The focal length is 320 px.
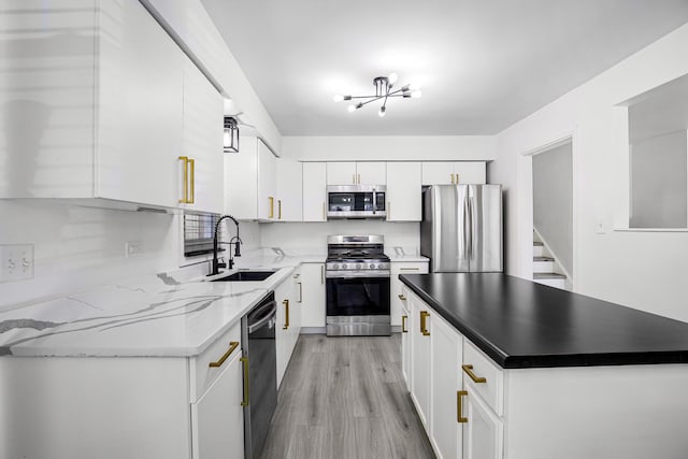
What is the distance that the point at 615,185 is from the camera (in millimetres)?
2484

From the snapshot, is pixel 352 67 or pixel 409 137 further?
pixel 409 137

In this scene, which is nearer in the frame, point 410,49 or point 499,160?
point 410,49

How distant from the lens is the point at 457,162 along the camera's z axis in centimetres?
420

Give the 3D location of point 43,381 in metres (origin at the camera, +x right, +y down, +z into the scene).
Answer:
(-0.89, 0.45, 0.95)

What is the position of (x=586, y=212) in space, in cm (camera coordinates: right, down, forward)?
(209, -15, 276)

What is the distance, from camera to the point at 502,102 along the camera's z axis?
3139mm

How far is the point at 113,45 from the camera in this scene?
1.05 m

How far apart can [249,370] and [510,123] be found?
3790 mm

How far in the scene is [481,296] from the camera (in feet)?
5.16

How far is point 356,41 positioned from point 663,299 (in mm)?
2650

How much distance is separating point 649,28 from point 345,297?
128 inches

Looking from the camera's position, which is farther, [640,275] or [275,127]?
[275,127]

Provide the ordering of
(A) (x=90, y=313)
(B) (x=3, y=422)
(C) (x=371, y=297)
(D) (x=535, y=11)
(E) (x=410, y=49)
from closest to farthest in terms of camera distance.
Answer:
(B) (x=3, y=422) < (A) (x=90, y=313) < (D) (x=535, y=11) < (E) (x=410, y=49) < (C) (x=371, y=297)

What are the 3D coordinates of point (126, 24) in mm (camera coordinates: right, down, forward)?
(-755, -712, 1112)

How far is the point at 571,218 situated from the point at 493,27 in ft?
12.3

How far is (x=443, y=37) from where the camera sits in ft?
6.75

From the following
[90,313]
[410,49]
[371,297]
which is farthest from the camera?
[371,297]

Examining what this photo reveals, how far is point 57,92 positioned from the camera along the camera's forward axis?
985 mm

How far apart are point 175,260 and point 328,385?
148 centimetres

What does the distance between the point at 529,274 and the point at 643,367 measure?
3104mm

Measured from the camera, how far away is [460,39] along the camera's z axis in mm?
2086

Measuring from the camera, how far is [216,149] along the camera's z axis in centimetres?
191
